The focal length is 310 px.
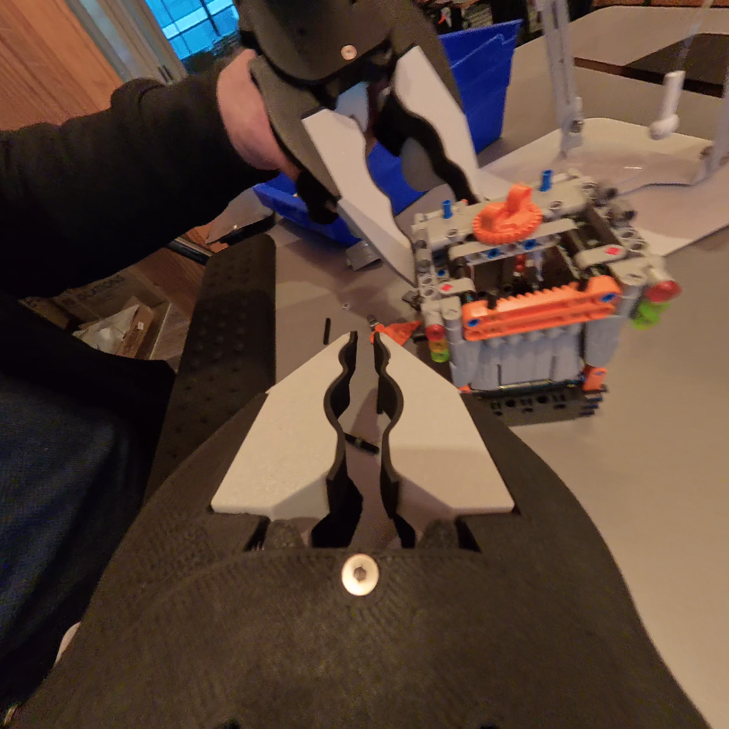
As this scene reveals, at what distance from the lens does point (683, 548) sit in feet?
0.444

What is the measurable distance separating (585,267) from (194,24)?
6683mm

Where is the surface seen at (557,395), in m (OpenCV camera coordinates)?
(0.101, 0.016, 0.160)

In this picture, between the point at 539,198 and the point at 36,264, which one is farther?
the point at 36,264

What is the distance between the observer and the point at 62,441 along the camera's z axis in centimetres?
19.8

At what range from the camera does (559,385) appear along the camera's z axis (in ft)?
0.513

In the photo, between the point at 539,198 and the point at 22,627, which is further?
the point at 22,627

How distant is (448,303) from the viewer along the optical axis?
0.412 feet

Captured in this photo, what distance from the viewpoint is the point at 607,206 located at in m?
0.124

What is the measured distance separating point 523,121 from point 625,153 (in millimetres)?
180

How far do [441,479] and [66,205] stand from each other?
12.92 inches

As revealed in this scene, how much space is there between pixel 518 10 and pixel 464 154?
276.3 centimetres

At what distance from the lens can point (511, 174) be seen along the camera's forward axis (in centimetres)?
33.9

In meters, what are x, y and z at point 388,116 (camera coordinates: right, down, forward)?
(0.013, -0.141, 0.174)

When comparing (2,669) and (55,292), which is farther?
(55,292)

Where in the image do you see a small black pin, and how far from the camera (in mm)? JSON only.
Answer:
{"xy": [361, 444], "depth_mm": 206}

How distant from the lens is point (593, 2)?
5.458 ft

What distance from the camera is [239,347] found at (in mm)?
285
